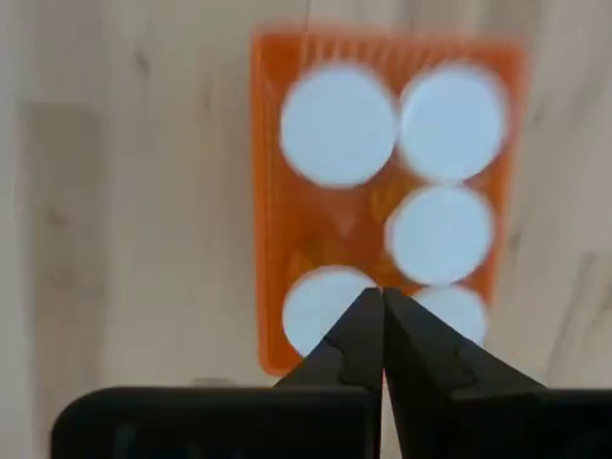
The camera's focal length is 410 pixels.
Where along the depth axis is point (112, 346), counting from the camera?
243 millimetres.
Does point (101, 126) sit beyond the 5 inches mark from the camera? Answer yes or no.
Yes.
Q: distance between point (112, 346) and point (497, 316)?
234 millimetres.
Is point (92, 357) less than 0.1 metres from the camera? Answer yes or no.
No.
